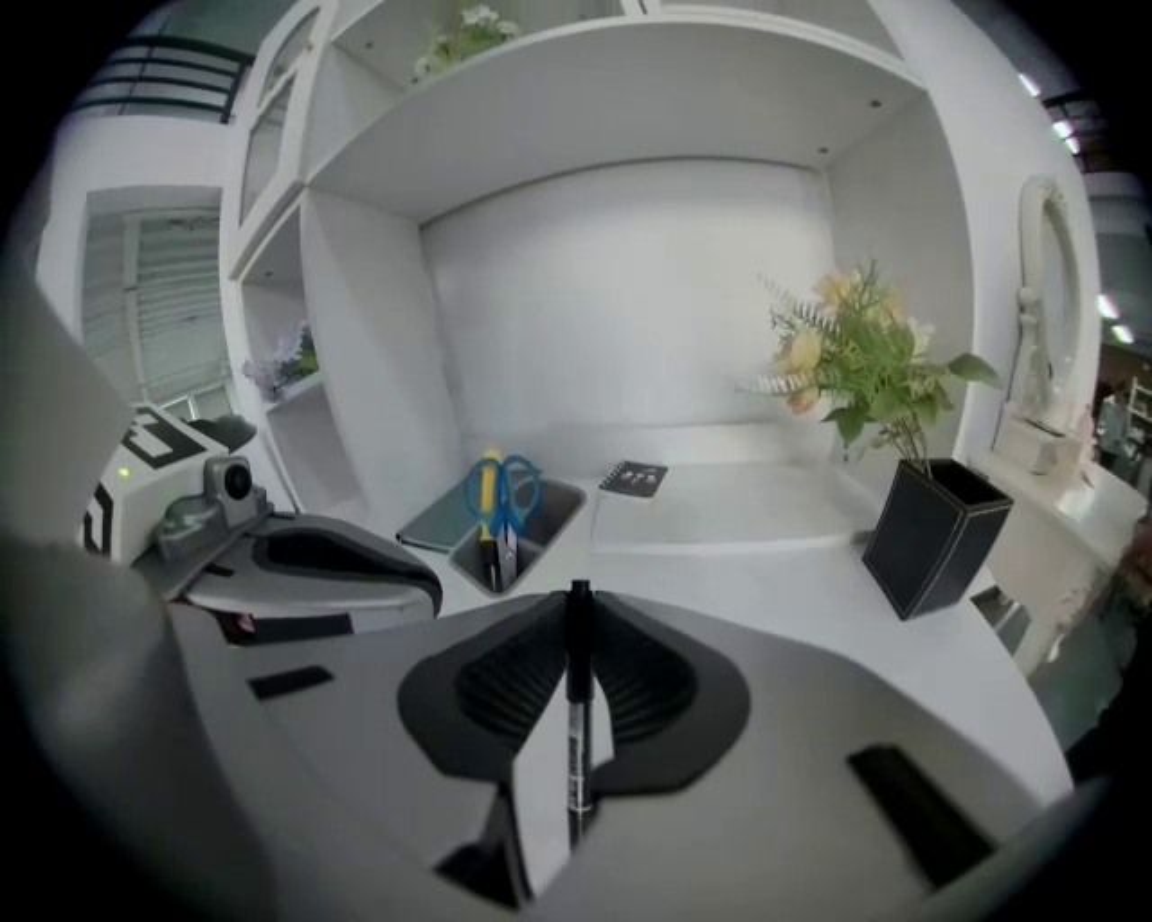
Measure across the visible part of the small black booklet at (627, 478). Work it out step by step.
Actual size ~ 8.4 cm
Endpoints: (606, 475), (662, 483)
Apparent size = sqrt((662 - 606)**2 + (483 - 475)**2) = 57 px
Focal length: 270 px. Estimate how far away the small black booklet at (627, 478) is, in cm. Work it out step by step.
Distance from the camera = focal length * actual size / apparent size = 270 * 8.4 / 57 = 39.8 cm
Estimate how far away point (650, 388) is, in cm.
42.9
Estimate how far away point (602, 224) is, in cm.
33.7
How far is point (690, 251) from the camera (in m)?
0.330
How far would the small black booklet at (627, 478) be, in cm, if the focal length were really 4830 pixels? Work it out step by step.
Distance from the camera = focal length * actual size / apparent size = 4830 * 8.4 / 57 = 711.8 cm
